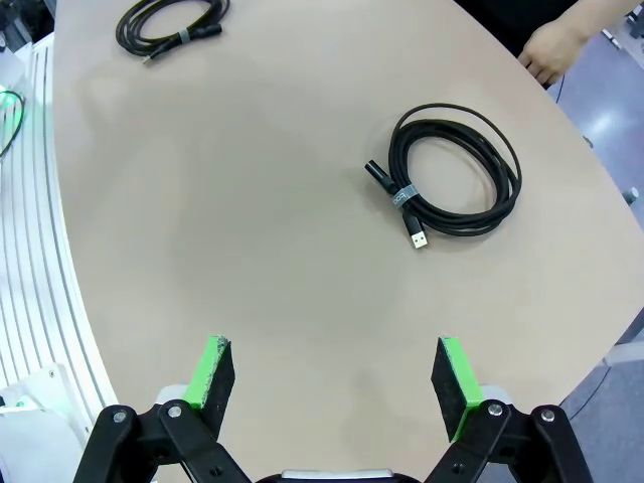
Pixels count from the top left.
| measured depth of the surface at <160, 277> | 29.9 centimeters |
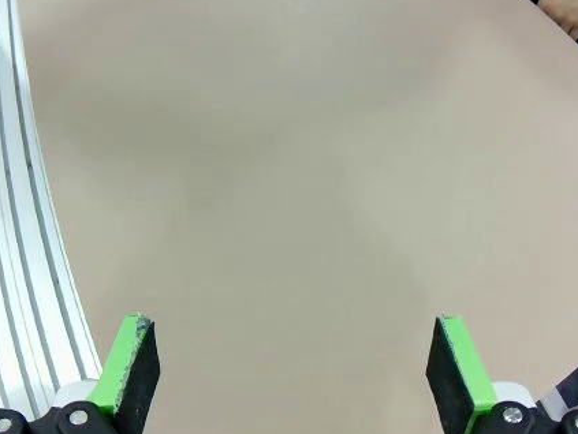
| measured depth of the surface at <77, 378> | 42.2 centimeters |
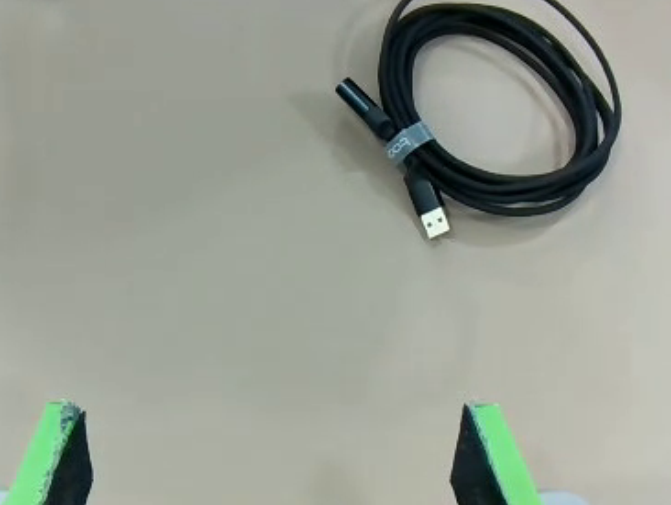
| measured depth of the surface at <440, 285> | 31.6 centimeters |
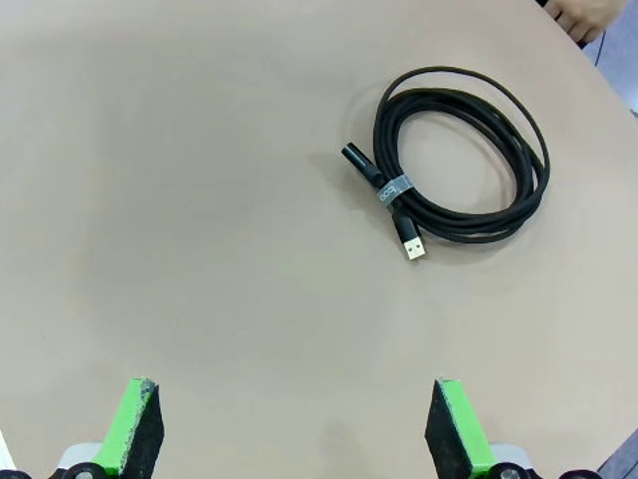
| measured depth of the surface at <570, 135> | 37.5 centimeters |
